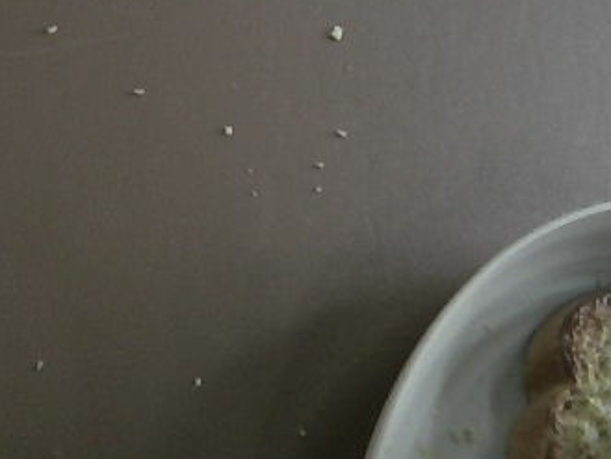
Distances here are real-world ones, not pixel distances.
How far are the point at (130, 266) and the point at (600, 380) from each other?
116 millimeters.
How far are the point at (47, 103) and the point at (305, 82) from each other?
68 millimeters.
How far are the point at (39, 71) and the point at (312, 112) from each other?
70 millimeters.
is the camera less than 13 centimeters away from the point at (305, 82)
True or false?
False.
